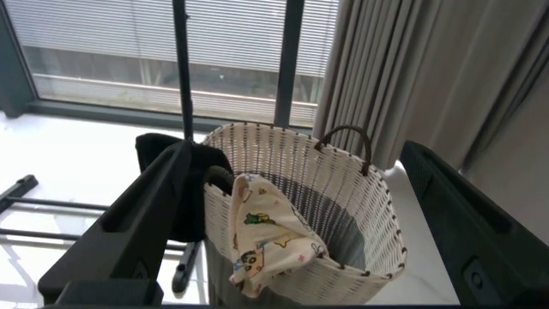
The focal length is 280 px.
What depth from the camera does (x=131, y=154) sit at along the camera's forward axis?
4.084 feet

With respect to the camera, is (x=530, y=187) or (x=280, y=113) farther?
(x=280, y=113)

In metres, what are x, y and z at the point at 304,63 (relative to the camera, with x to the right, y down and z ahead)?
(0.167, -0.462, 1.409)

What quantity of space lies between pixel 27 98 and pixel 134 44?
26.87 inches

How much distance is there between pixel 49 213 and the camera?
946mm

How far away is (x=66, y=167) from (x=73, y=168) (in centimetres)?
2.6

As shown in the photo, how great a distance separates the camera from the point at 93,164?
45.96 inches

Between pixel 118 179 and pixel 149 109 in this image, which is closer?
pixel 118 179

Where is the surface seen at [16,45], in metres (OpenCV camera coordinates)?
(-1.313, -0.557, 1.421)

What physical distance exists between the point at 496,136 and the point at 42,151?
2.022 metres

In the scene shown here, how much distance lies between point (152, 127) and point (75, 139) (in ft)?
1.125

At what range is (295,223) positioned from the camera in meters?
0.418

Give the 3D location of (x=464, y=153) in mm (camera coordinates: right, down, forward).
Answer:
(937, -3, 1327)

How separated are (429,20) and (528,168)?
2.311 ft

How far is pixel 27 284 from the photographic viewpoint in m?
0.742

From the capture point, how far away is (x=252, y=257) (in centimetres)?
39.0

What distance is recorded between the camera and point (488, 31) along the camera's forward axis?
3.824 feet

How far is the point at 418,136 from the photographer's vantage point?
135.9 centimetres

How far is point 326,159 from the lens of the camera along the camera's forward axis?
2.336 ft

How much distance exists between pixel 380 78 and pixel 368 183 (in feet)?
2.543
